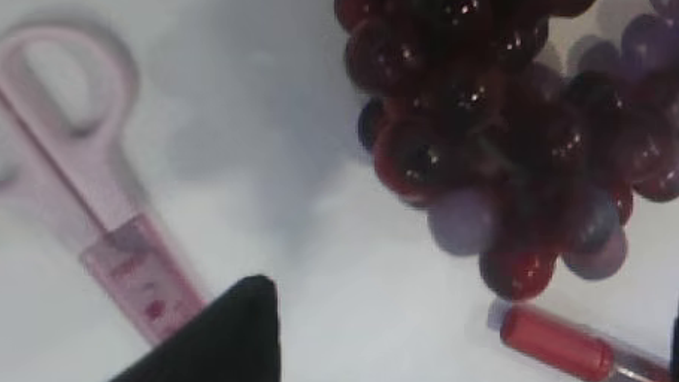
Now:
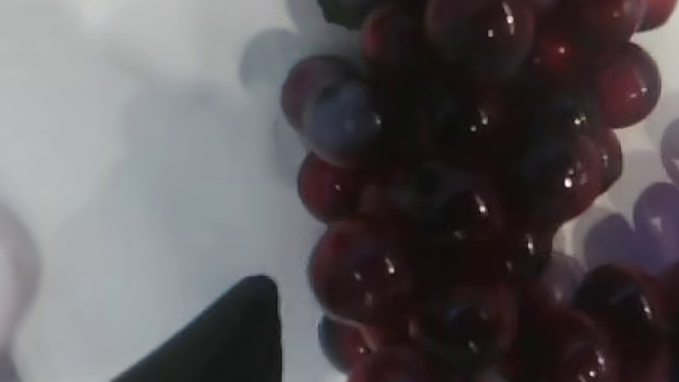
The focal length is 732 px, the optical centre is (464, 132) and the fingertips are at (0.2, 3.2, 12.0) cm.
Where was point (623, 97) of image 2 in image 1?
out of view
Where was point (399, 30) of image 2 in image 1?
out of view
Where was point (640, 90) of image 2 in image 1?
out of view
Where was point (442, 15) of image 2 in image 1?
out of view
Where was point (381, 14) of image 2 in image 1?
out of view
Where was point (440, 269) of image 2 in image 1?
[443, 53]
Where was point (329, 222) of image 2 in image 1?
[357, 23]
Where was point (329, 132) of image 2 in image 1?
out of view
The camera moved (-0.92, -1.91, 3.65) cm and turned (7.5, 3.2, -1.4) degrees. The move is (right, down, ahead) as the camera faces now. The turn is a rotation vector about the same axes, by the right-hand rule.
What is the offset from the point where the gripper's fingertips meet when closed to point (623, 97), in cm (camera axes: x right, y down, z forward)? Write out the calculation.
Same point in image 1: out of view, so can't triangulate
Depth ≈ 15.0 cm
Right of the camera = (x − centre x) × depth / focal length = (623 − 464) × 15.0 / 732 = 3.3 cm
Down from the camera = (y − centre y) × depth / focal length = (97 − 132) × 15.0 / 732 = -0.7 cm
From the fingertips = (right, down, depth) − fingertips = (3.3, -0.7, 15.0) − (0.2, 3.2, 12.0) = (3.1, -3.9, 3.0) cm
Between the fingers? no
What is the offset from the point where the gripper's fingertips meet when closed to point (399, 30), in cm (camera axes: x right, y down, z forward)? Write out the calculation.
Same point in image 1: out of view, so can't triangulate
Depth ≈ 13.2 cm
Right of the camera = (x − centre x) × depth / focal length = (399 − 464) × 13.2 / 732 = -1.2 cm
Down from the camera = (y − centre y) × depth / focal length = (30 − 132) × 13.2 / 732 = -1.8 cm
From the fingertips = (right, down, depth) − fingertips = (-1.2, -1.8, 13.2) − (0.2, 3.2, 12.0) = (-1.4, -5.0, 1.2) cm
Between the fingers? no
